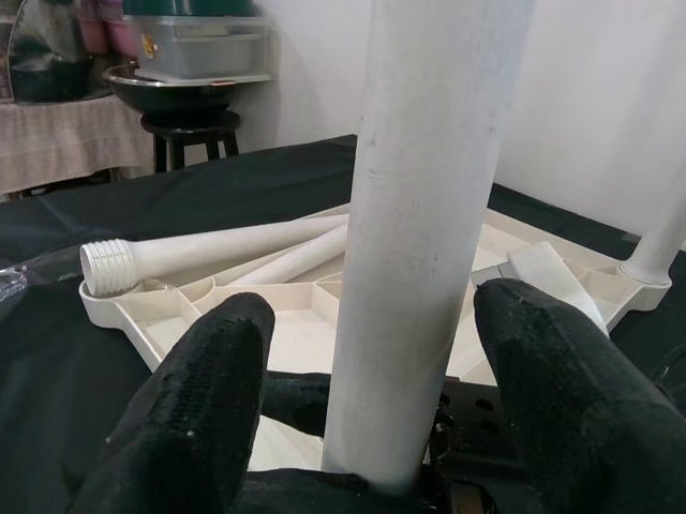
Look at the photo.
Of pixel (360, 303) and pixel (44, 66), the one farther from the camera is pixel (44, 66).
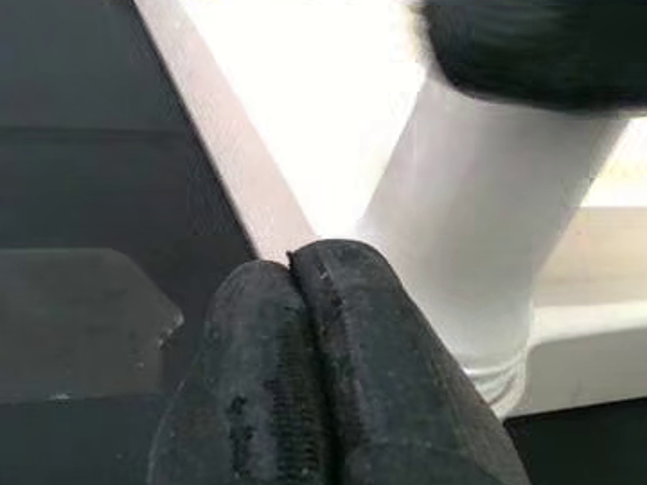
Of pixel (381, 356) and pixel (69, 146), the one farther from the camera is pixel (69, 146).
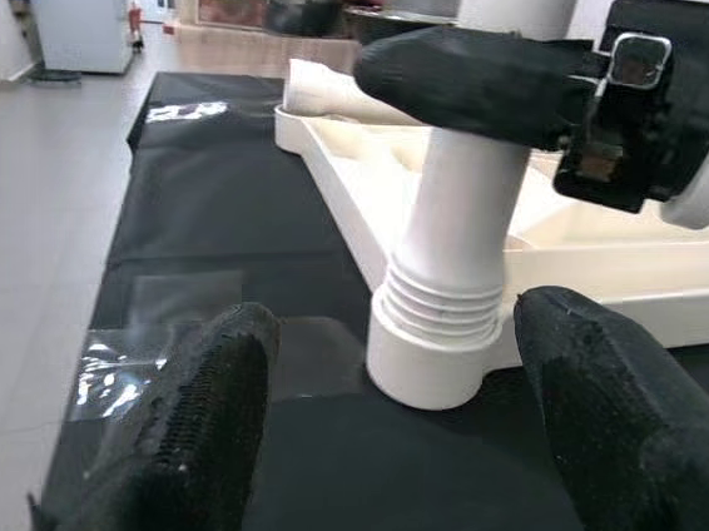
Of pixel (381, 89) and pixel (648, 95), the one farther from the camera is pixel (381, 89).
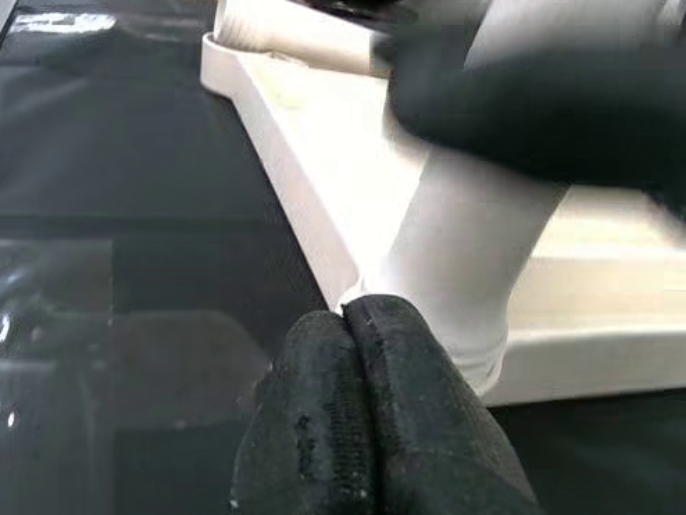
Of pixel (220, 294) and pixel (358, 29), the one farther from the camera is pixel (358, 29).
